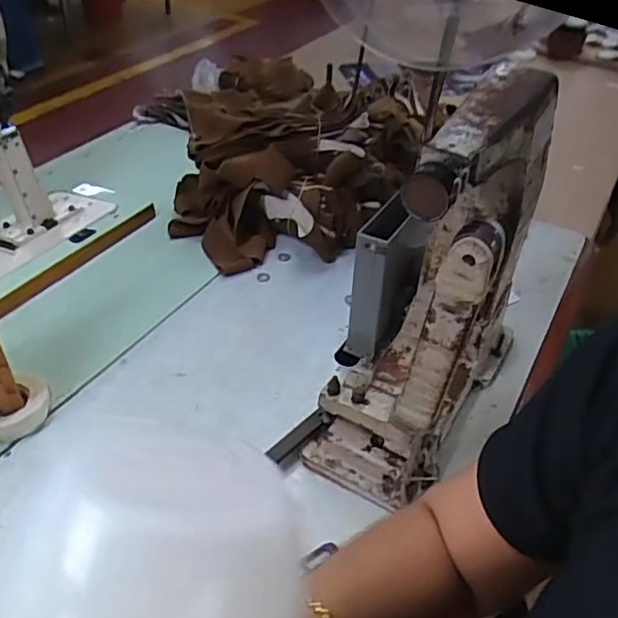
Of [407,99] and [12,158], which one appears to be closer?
[12,158]

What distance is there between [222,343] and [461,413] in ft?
1.14

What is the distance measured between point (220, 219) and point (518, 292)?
0.51 metres

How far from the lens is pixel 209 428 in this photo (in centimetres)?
76.0

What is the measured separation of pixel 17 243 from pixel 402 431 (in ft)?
2.36

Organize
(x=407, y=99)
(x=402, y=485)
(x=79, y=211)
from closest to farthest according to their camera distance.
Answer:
(x=402, y=485)
(x=79, y=211)
(x=407, y=99)

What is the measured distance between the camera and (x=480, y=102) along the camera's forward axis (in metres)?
0.60

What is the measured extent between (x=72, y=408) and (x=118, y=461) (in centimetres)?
11.0

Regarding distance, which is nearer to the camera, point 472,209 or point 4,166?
point 472,209

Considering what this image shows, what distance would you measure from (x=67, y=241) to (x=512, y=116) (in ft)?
2.43

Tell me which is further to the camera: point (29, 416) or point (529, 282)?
point (529, 282)

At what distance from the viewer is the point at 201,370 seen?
84.8 cm

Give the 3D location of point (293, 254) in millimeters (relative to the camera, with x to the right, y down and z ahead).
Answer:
(-27, -94, 1045)

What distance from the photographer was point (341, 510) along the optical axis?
0.69 meters

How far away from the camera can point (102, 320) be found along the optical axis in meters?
0.96

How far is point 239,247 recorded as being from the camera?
3.341 feet

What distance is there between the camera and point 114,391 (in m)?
0.80

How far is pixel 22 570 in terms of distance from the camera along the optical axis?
0.61m

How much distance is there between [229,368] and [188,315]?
0.364 feet

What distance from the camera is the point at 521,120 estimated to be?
23.16 inches

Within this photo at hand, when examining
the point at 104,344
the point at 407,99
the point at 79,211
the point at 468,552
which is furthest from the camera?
the point at 407,99

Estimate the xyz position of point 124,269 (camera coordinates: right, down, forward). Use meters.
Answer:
(-0.303, -0.065, 0.998)

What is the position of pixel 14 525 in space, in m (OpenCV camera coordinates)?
(-0.313, 0.230, 0.647)
